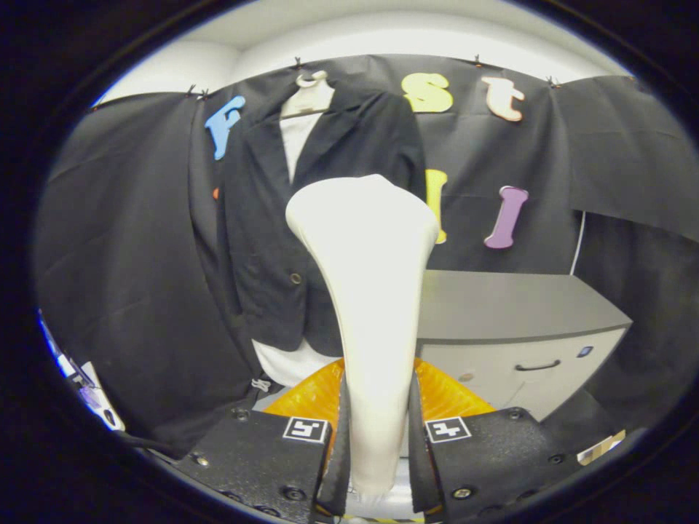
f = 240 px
Out of the white garment steamer near (366, 290) and the grey cabinet near (515, 319), which is closer in? Answer in JSON.
Answer: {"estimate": "white garment steamer"}
If I'm looking through this camera, how far away is the black jacket near (261, 240) in mm? Answer in JSON.
Answer: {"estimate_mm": 434}
depth check: the spot at pixel (338, 99) beyond the spot at pixel (480, 405)? Answer in JSON.
Answer: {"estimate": true}
Which is more close to camera, the spot at pixel (353, 150) or the spot at pixel (374, 357)? Answer in JSON.
Answer: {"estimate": "spot at pixel (374, 357)"}
